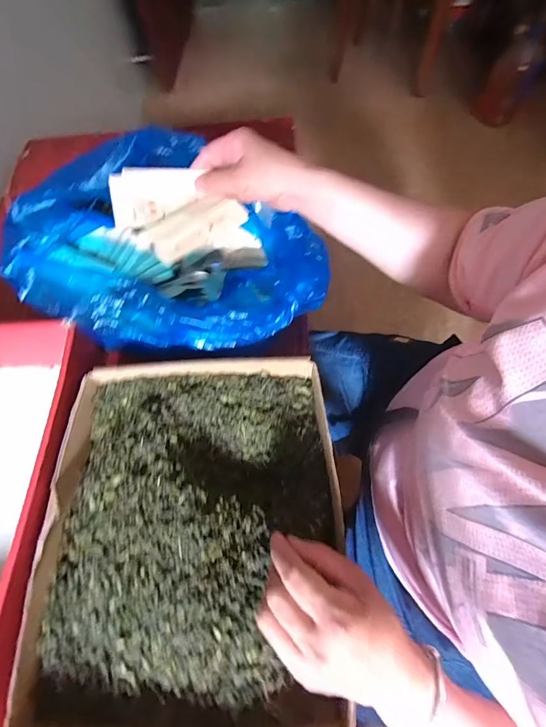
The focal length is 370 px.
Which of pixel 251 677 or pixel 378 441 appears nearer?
pixel 251 677

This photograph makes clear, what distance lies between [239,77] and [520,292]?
80.73 inches

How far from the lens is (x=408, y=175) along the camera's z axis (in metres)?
1.701

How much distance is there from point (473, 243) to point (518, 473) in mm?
222

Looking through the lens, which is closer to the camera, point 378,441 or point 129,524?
point 129,524

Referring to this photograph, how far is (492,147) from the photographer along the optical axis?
1600 mm

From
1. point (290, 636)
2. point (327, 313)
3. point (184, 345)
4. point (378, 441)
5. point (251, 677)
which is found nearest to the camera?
point (290, 636)

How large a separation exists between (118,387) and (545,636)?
43.2 cm

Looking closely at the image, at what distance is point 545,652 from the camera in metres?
0.222

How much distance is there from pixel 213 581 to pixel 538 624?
0.782 feet

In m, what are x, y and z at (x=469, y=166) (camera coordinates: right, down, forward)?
(0.889, -0.896, 1.640)

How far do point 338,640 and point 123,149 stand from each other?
1.684 ft

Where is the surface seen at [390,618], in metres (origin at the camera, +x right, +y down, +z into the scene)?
(0.088, 0.191, 0.291)

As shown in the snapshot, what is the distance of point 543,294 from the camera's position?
0.226 meters

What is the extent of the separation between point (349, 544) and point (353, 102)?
1.891m

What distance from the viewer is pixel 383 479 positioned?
0.459 meters

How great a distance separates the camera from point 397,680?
277 millimetres

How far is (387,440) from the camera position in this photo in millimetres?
459

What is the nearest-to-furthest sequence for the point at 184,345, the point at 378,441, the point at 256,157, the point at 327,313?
the point at 256,157
the point at 184,345
the point at 378,441
the point at 327,313

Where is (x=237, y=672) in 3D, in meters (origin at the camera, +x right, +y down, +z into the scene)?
(-0.030, 0.257, 0.322)

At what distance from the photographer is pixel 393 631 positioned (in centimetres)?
28.7

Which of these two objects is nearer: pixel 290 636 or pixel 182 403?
pixel 290 636

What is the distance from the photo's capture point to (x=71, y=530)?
1.265 ft
